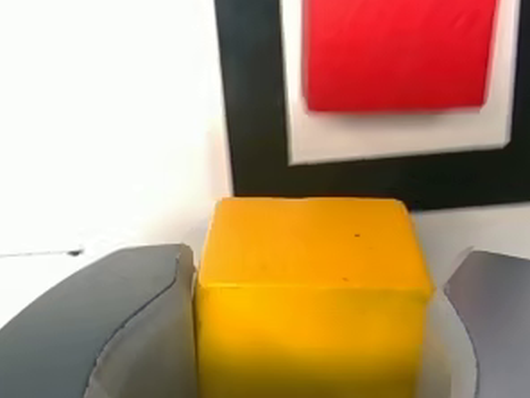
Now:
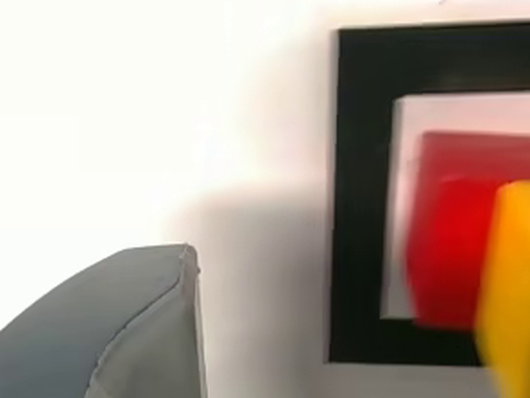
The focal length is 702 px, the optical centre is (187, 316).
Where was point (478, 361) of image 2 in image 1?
hidden
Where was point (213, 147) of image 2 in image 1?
out of view
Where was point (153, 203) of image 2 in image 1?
[24, 56]
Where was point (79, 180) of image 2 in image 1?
out of view
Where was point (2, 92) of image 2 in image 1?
out of view
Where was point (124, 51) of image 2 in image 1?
out of view
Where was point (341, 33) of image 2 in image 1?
out of view
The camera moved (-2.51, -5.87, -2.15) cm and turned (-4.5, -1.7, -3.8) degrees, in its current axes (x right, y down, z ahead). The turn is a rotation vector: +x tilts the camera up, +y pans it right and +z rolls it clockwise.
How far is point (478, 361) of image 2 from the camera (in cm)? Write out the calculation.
Match in image 1: hidden, so can't triangulate
Depth ≈ 22.8 cm
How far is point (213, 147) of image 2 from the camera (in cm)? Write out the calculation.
Match in image 1: out of view, so can't triangulate
Depth ≈ 20.6 cm
